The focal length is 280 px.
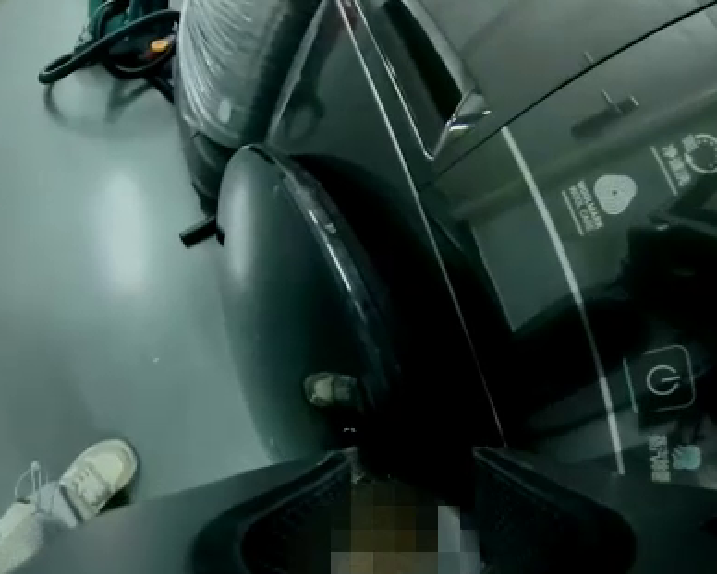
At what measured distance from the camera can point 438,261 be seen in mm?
112

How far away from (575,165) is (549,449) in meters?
0.098

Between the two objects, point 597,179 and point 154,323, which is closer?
point 597,179

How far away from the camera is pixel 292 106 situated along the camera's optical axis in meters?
0.229

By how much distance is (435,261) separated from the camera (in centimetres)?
11.4

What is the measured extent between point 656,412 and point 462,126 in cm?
11.3

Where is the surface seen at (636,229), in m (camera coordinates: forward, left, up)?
(0.050, -0.068, 0.017)

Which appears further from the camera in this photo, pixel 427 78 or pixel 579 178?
pixel 427 78

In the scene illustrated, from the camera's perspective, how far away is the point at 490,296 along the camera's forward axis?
0.093 meters

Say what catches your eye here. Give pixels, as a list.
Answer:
- control panel (623,202)
- round dark door (292,294)

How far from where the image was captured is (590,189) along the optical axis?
0.193 feet

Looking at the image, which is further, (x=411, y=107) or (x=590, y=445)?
(x=411, y=107)

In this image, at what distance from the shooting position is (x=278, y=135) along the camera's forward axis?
265 mm

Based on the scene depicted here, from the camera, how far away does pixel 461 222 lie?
0.325 ft

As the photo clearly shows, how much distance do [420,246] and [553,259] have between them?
0.058 meters

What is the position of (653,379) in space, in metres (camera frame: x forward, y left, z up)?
(0.047, -0.077, -0.023)

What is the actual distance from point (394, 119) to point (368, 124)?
26mm

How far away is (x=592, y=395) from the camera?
0.062 m
